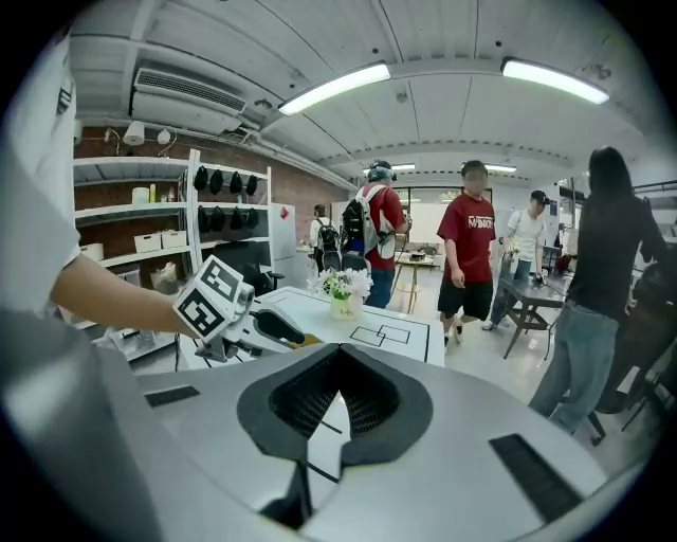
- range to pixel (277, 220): 2.3m
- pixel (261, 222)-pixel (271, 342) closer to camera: pixel (271, 342)
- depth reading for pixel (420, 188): 4.4m
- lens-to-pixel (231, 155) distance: 2.0m
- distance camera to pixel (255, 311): 0.2m
